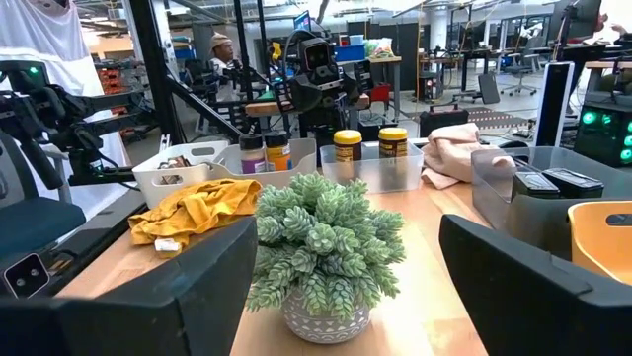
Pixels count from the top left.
Is the mustard-yellow cloth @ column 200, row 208 left or right of the robot hand?
1: left 2: right
1
Compute the distance along the gripper's forward axis from the finger tips to the mustard-yellow cloth.
1: 332 millimeters 2: 543 millimeters
1
How much farther forward along the gripper's axis is the plant than the fingertips?
1: 111 millimeters 2: 222 millimeters
1
From the gripper's perspective, how far above or below its aim is the plant?
1: down: 73 millimeters 2: up: 73 millimeters
1
